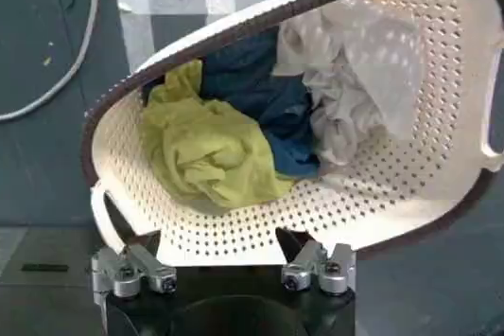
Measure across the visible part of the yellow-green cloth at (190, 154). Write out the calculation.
Actual size ~ 16.4 cm
Opposite edges: (156, 176), (251, 118)
Size in pixels = sqrt((251 - 156)**2 + (176 - 118)**2) = 111 px
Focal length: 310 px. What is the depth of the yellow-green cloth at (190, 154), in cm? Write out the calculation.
Distance = focal length * actual size / size in pixels = 310 * 16.4 / 111 = 45.8 cm
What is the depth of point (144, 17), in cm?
51.4
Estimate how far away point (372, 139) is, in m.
0.467
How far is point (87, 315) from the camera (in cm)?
47.4
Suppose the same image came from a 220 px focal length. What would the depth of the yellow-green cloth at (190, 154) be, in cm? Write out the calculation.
Distance = focal length * actual size / size in pixels = 220 * 16.4 / 111 = 32.5 cm
